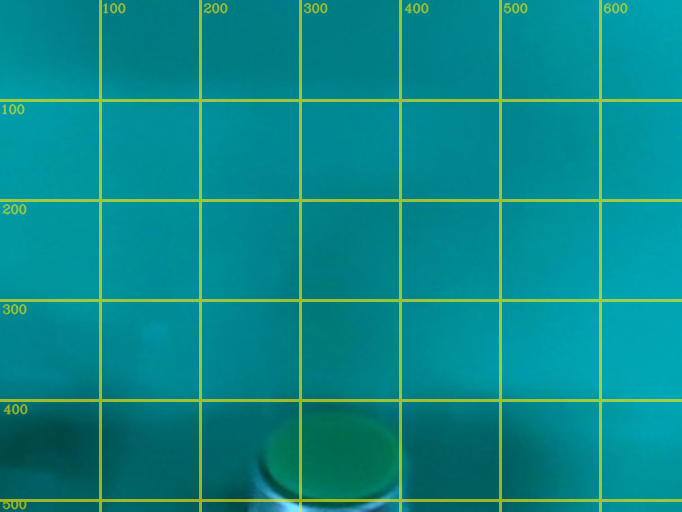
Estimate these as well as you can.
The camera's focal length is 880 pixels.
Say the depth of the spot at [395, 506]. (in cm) 14.6
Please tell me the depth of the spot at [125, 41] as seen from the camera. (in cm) 13.2
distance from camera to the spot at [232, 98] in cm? 13.7
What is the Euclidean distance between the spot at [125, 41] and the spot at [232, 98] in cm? 1.8
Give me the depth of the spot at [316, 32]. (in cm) 13.3
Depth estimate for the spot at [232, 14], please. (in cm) 13.1
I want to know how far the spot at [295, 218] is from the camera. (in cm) 14.6
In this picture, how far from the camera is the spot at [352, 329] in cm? 15.6
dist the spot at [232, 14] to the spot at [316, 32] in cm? 1.3
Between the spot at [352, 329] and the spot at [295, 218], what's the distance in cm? 2.4
